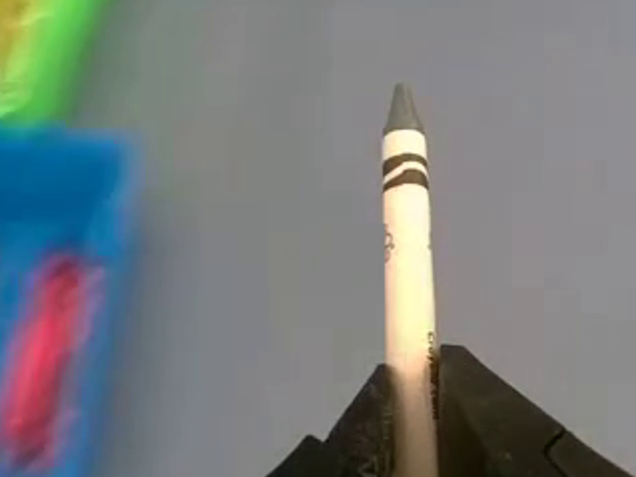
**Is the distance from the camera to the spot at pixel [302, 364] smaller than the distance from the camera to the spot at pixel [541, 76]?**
Yes

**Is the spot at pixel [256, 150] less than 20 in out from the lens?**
Yes

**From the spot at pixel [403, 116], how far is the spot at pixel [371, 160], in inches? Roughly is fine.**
8

